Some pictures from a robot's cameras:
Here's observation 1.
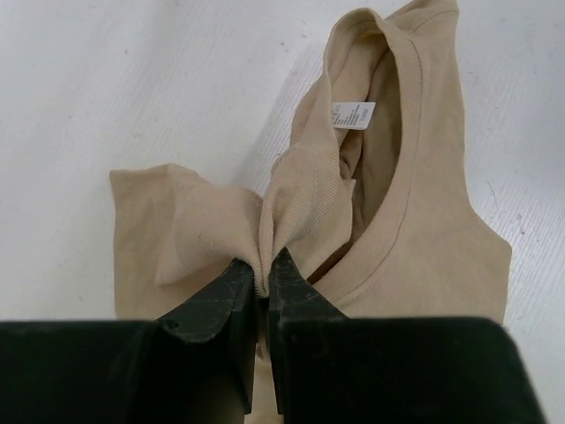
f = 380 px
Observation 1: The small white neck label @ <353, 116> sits 257 mm from the camera.
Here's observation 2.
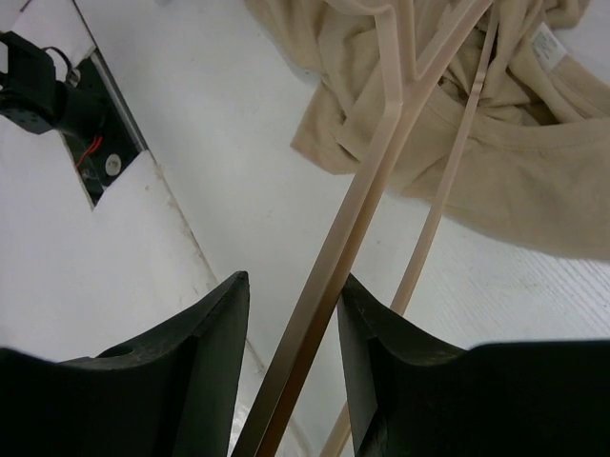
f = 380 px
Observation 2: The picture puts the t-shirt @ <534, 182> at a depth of 267 mm.
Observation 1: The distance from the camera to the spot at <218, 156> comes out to 314 mm.
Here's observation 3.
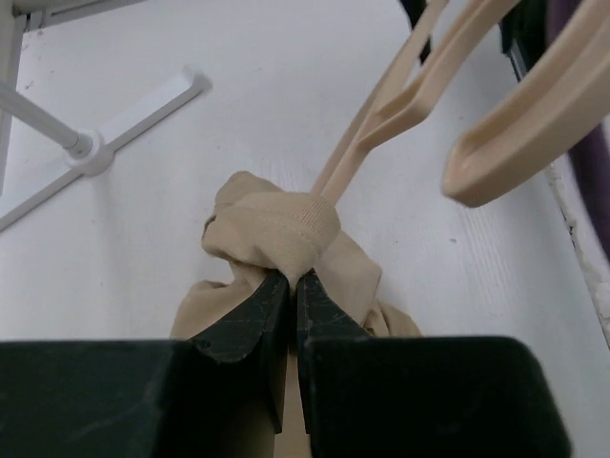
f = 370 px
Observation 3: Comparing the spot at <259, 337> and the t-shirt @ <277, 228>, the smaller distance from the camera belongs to the spot at <259, 337>.
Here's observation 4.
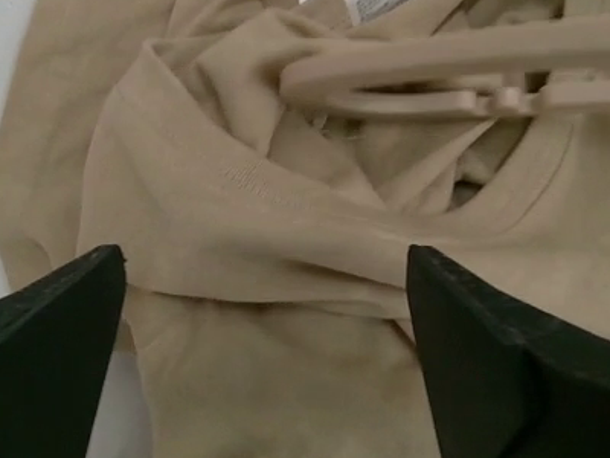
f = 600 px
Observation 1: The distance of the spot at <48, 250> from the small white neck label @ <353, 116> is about 276 mm.
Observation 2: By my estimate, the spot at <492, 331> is 301 mm from the camera.
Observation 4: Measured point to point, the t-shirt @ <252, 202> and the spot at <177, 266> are 31 mm apart.
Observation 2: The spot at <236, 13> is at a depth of 443 mm.
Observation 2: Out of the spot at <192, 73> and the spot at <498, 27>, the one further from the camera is the spot at <192, 73>.
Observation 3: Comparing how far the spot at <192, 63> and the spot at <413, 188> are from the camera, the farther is the spot at <192, 63>.
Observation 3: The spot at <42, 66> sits 574 mm from the camera.
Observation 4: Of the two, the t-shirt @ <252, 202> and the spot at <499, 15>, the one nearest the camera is the t-shirt @ <252, 202>.
